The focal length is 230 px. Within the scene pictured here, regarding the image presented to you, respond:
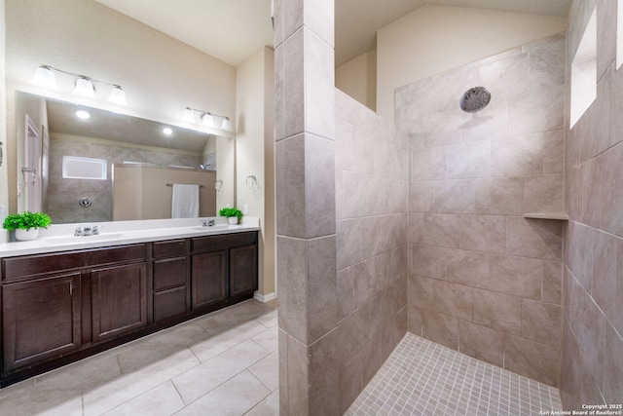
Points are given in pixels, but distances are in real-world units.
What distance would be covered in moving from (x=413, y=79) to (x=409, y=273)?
5.83ft

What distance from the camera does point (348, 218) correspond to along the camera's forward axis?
1356 mm

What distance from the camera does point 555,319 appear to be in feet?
4.94

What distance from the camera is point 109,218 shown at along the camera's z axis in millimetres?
2240

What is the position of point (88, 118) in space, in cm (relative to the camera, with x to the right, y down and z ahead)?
(-213, -85, 217)

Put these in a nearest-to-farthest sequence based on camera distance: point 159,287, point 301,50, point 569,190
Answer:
point 301,50 → point 569,190 → point 159,287

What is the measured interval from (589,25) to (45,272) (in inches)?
134

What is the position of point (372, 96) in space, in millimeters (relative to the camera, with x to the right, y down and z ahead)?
(719, -1311, 2691)

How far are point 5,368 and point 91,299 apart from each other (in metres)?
0.49

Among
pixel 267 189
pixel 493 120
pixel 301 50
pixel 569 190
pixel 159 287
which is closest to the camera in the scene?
pixel 301 50

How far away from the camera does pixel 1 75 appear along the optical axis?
1.71 m

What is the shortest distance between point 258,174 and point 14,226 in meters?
2.02

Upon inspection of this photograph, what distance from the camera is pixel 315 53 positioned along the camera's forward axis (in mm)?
932

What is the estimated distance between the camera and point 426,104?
1.99 m

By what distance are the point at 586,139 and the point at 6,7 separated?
391 centimetres

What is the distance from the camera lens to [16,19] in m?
1.80

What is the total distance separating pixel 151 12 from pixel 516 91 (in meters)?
3.30

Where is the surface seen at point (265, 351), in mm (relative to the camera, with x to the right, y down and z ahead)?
(-380, 1177, 1873)

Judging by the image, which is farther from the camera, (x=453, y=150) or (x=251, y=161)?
(x=251, y=161)

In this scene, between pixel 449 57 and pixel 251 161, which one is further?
pixel 251 161

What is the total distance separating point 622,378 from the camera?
69cm

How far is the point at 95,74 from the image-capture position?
2158mm

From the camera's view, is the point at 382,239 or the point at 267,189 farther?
the point at 267,189
